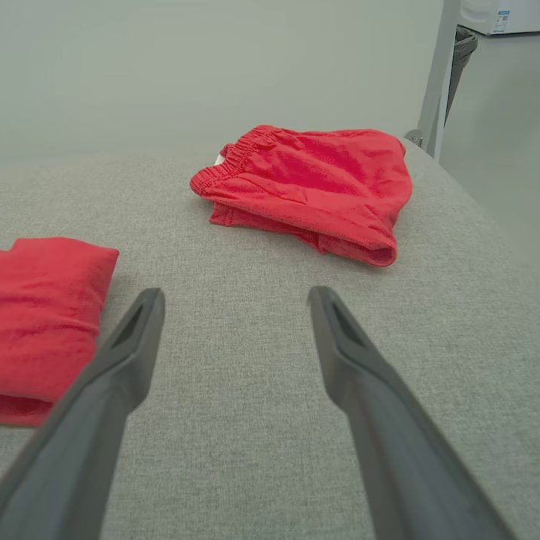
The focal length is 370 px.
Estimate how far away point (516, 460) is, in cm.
16.6
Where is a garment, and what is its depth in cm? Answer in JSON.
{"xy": [328, 207], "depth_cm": 25.7}
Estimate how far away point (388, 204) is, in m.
0.26
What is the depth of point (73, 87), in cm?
68.4
